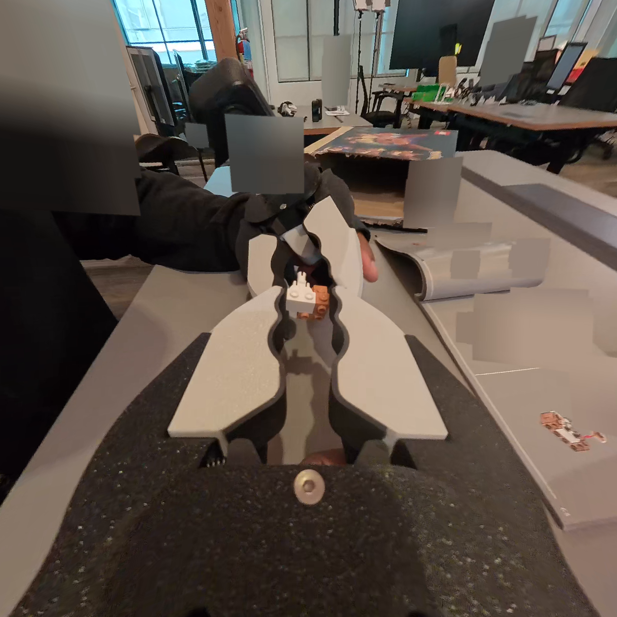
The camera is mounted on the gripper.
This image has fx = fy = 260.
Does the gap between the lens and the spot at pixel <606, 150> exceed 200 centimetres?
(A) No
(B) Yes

(B) Yes

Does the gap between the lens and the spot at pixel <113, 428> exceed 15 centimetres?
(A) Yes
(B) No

(B) No

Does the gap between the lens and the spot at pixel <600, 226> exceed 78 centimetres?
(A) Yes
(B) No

(B) No

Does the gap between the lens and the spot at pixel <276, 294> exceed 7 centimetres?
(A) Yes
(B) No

(A) Yes

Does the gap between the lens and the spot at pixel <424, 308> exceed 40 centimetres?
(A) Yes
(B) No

(B) No

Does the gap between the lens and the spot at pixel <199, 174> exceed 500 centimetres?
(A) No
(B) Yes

(A) No

